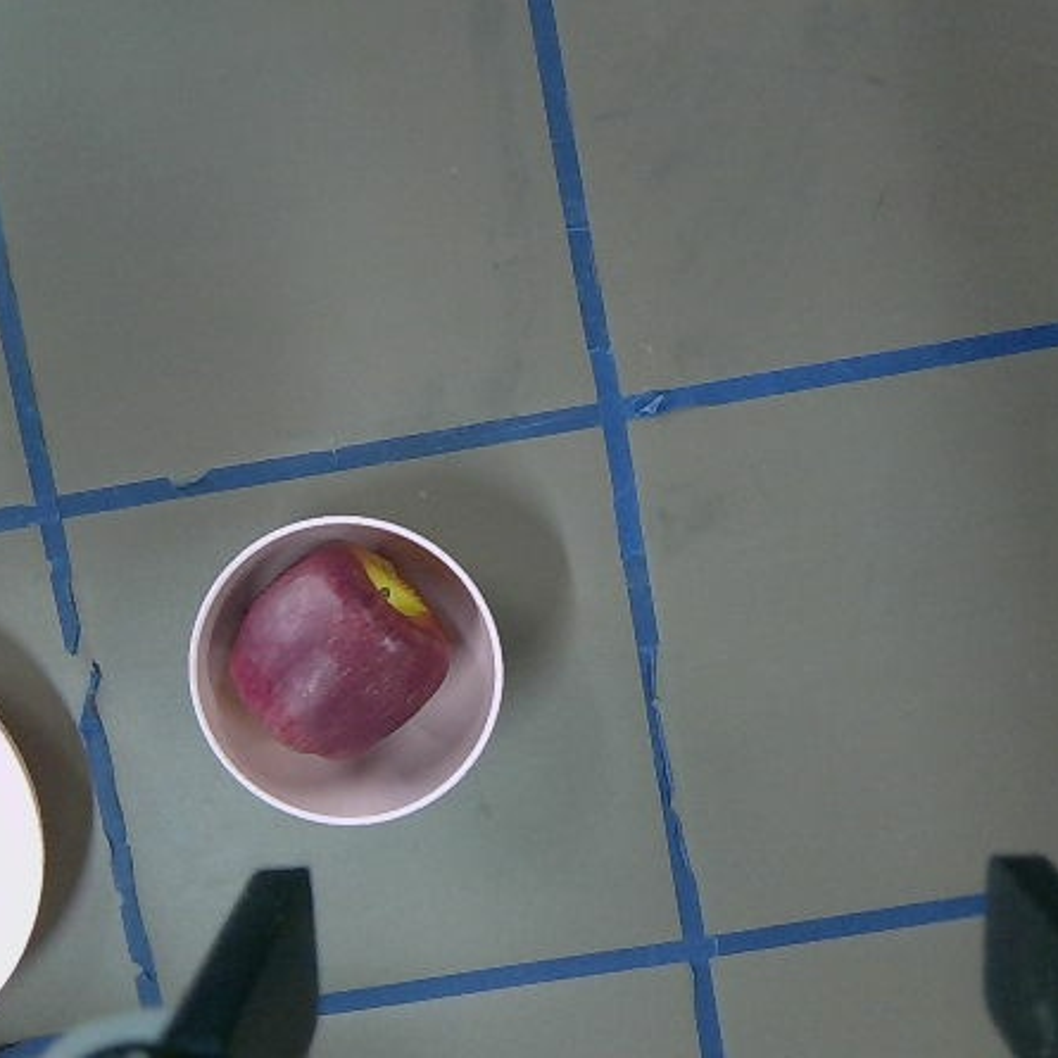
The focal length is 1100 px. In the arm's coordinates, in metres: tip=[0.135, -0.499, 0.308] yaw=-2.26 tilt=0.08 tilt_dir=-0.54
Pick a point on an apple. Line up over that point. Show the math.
Apple: at (343, 652)
Spot straight below the gripper: (605, 605)
Gap right in the image ≈ -0.100 m
Gap up in the image ≈ -0.008 m
Image right, in the arm's axes = (cos(yaw), sin(yaw)) = (cos(-2.26), sin(-2.26)) = (-0.636, -0.772)
Image up, in the arm's axes = (-sin(yaw), cos(yaw)) = (0.772, -0.636)
Move = gap right × image right + gap up × image up = -0.100 × (-0.636, -0.772) + (-0.008) × (0.772, -0.636) = (0.057, 0.082) m
Target = tip + move = (0.135, -0.499) + (0.057, 0.082) = (0.192, -0.417) m
Distance to move = √(0.057² + 0.082²) = 0.100 m
Lined up already (within 0.02 m)? 0.100 ≥ 0.02, so no
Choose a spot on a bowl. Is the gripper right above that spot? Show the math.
Bowl: at (417, 761)
Spot straight below the gripper: (605, 605)
Gap right in the image ≈ -0.077 m
Gap up in the image ≈ -0.059 m
Image right, in the arm's axes = (cos(yaw), sin(yaw)) = (cos(-2.26), sin(-2.26)) = (-0.636, -0.772)
Image up, in the arm's axes = (-sin(yaw), cos(yaw)) = (0.772, -0.636)
Move = gap right × image right + gap up × image up = -0.077 × (-0.636, -0.772) + (-0.059) × (0.772, -0.636) = (0.003, 0.097) m
Target = tip + move = (0.135, -0.499) + (0.003, 0.097) = (0.138, -0.402) m
Distance to move = √(0.003² + 0.097²) = 0.097 m
Lined up (within 0.02 m)? 0.097 ≥ 0.02, so no
